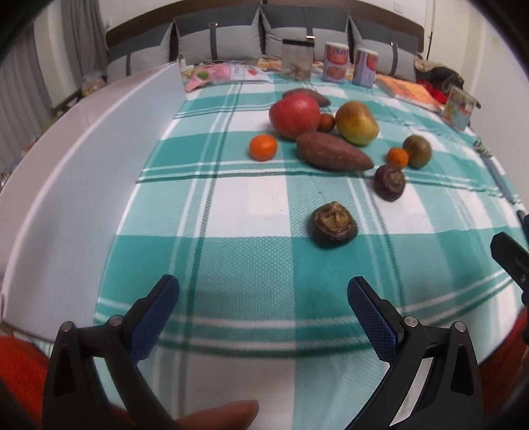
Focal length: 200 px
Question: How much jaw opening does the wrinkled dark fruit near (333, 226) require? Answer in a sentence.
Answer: For the wrinkled dark fruit near (333, 226), the width is 3.7 centimetres.

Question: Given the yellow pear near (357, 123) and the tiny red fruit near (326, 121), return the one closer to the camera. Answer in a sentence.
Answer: Between the tiny red fruit near (326, 121) and the yellow pear near (357, 123), the nearer to the camera turns out to be the yellow pear.

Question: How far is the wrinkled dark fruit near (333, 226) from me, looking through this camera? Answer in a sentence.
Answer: The distance between the lens and the wrinkled dark fruit near (333, 226) is 15.3 centimetres.

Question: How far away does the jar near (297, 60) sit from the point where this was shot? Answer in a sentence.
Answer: The camera sees the jar near (297, 60) at a depth of 39.5 centimetres.

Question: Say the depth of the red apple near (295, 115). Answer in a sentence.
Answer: The red apple near (295, 115) has a depth from the camera of 22.0 centimetres.

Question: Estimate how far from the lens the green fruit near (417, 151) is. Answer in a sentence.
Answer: The camera is separated from the green fruit near (417, 151) by 20.8 centimetres.

